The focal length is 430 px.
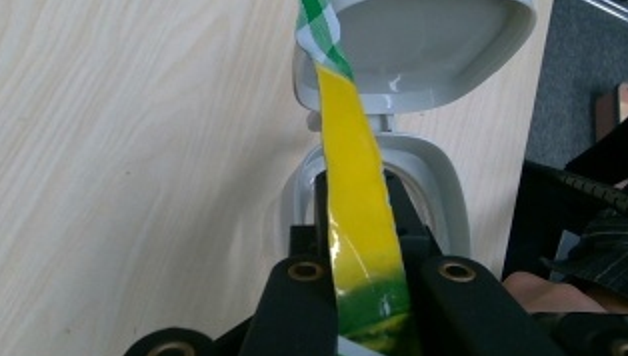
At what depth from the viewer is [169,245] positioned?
25.6 cm

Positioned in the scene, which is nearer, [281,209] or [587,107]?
[281,209]

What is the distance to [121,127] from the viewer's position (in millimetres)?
267

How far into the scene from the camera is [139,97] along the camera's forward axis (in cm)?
27.3

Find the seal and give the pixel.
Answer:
(357, 225)

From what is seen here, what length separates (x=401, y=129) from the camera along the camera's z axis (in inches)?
12.03

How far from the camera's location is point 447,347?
0.203 feet

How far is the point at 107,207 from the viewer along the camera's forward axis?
0.834 ft

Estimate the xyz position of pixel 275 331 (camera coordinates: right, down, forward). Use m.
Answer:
(-0.005, 0.021, 0.061)

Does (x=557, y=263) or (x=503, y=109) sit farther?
(x=503, y=109)

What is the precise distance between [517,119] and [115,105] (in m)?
0.285

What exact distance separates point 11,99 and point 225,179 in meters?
0.137

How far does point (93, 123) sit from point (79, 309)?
109mm

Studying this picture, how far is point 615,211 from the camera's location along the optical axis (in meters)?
0.271

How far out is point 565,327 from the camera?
63 millimetres

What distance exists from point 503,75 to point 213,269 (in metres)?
0.259

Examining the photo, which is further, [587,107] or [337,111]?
[587,107]

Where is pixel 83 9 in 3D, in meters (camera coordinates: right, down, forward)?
(-0.151, -0.111, 0.280)
